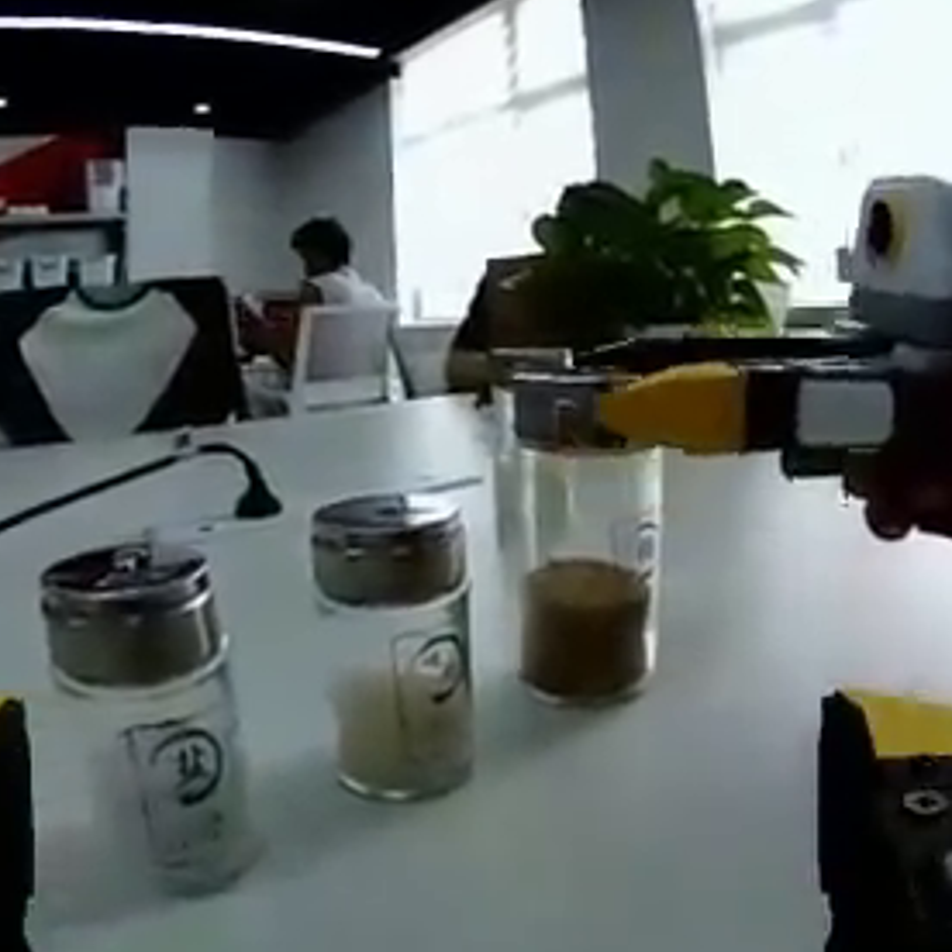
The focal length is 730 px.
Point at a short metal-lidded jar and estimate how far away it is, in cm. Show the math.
Pixel: (588, 557)
Opposite edges: (522, 536), (657, 539)
Span in pixels = sqrt((657 - 522)^2 + (539 - 536)^2) = 135 px
Physical span: about 4.8 cm
Distance from the camera = focal length * physical span / span in pixels = 730 * 4.8 / 135 = 26.0 cm
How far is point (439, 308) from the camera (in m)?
4.176
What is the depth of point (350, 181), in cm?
485.2
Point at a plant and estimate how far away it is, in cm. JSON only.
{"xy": [626, 263], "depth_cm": 95.7}
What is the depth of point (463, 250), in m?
3.962
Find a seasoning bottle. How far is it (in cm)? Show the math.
Pixel: (388, 557)
Opposite edges: (325, 649), (466, 644)
Span in pixels = sqrt((466 - 325)^2 + (649 - 644)^2) = 141 px
Physical span: about 4.1 cm
Distance from the camera = focal length * physical span / span in pixels = 730 * 4.1 / 141 = 21.2 cm
